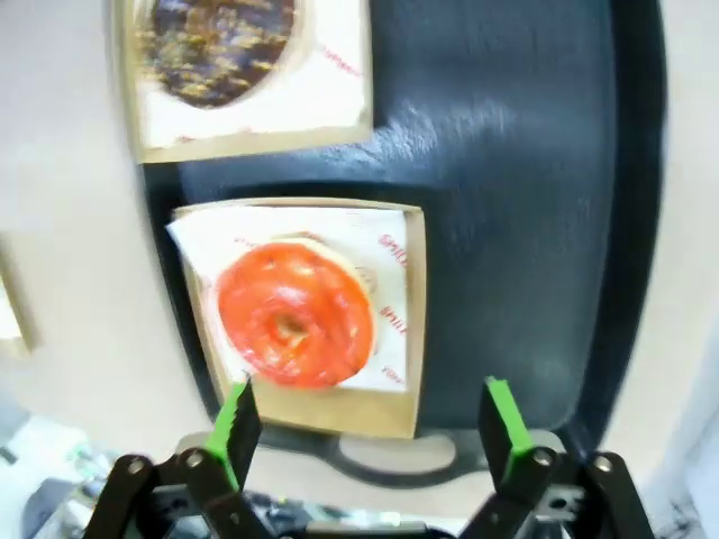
(1) Does the red donut fit in 4.1 centimeters of space side to side?
Solution: no
(2) What's the depth of the red donut in this frame? Give it in cm. Roughly is fine. Answer in a sentence.
Solution: That's 22 centimeters.
(3) i need the depth for the tray
Give it in cm. Roughly is fine. Tell me briefly.
Solution: 20 centimeters, roughly.
(4) Not the pixel distance, the real one: how far is the tray at (506,167) from the red donut at (296,316)? Give it in cm. Roughly is fine. Answer in a sentence.
Solution: My estimate is 14 centimeters.
